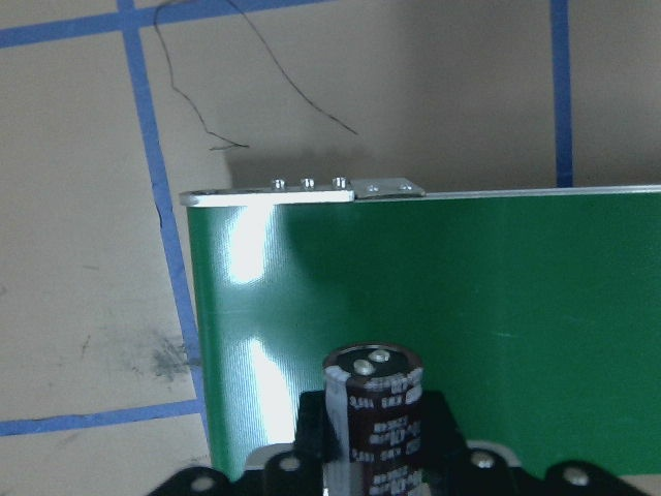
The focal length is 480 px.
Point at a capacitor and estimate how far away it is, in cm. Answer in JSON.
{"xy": [373, 388], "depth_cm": 13.4}
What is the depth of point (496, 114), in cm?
28.2
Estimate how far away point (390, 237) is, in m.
0.23
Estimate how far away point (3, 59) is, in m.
0.28
